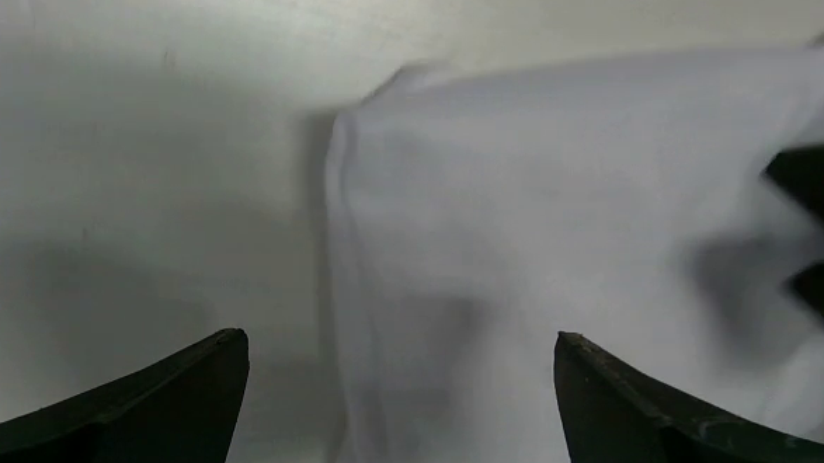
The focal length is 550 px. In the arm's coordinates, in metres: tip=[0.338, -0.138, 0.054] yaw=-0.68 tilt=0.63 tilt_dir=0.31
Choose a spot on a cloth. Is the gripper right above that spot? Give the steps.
Cloth: at (510, 209)
Going straight down, the gripper lands at: (353, 285)
Offset right in the picture ≈ 0.058 m
Offset up in the picture ≈ 0.022 m
Picture right, in the arm's axes = (cos(yaw), sin(yaw)) = (cos(-0.68), sin(-0.68)) = (0.778, -0.629)
Picture up, in the arm's axes = (-sin(yaw), cos(yaw)) = (0.629, 0.778)
Move = offset right · picture right + offset up · picture up = 0.058 · (0.778, -0.629) + 0.022 · (0.629, 0.778) = (0.059, -0.019) m
New position = tip + move = (0.338, -0.138) + (0.059, -0.019) = (0.397, -0.157) m
Distance to move = √(0.059² + (-0.019)²) = 0.062 m
Lined up (within 0.02 m)? 0.062 ≥ 0.02, so no
